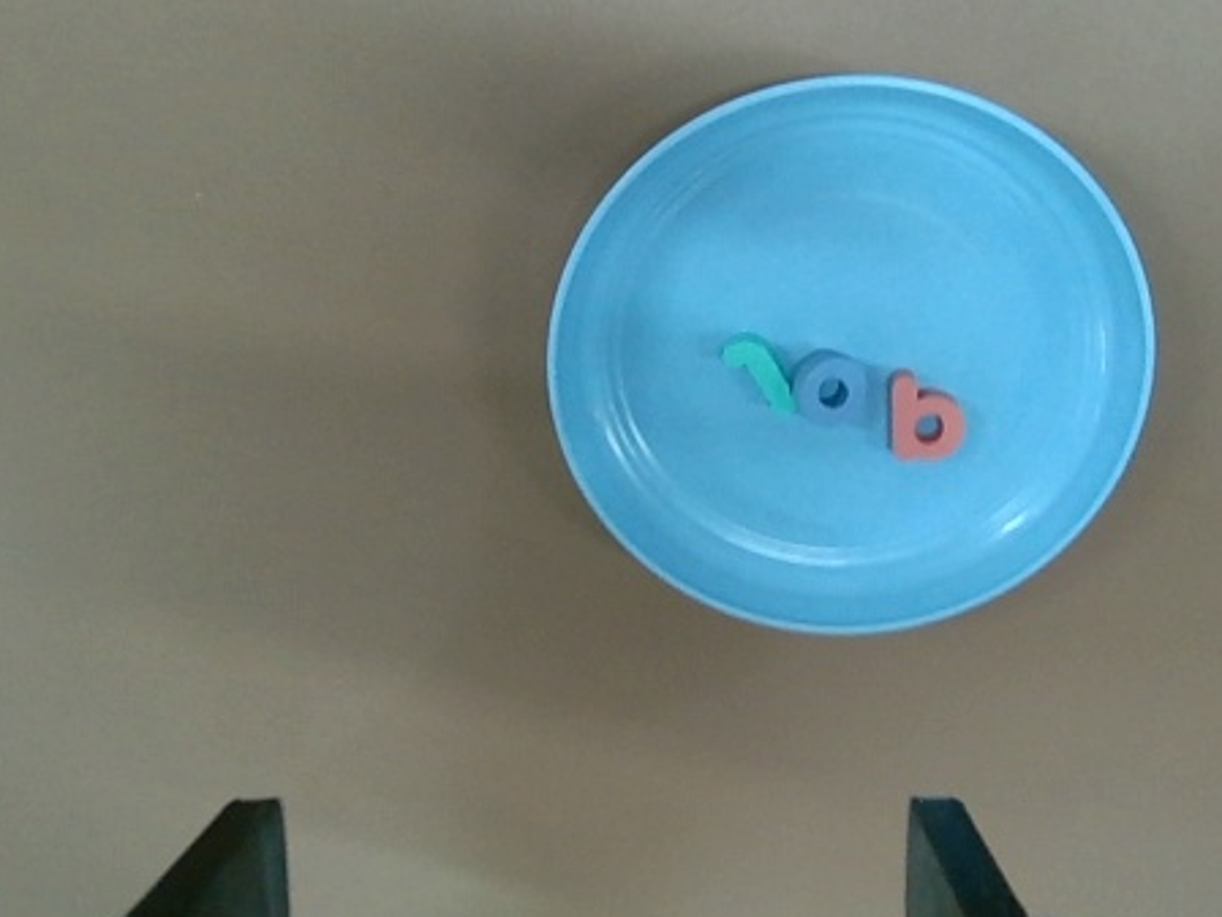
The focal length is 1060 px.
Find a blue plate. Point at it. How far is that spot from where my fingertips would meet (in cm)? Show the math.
Where the fingertips would meet: at (600, 821), depth ≈ 16.4 cm
Blue plate: at (891, 221), depth ≈ 34.6 cm
Ahead = object depth - fingertip depth = 34.6 - 16.4 = 18.2 cm
Right of the fingertips ≈ 8.4 cm
Down from the fingertips ≈ -12.8 cm
Distance = √(ahead² + right² + down²) = √(18.2² + 8.4² + (-12.8)²) = 23.8 cm
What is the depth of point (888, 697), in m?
0.428
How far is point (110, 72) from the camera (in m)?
0.349
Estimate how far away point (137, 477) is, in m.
0.414
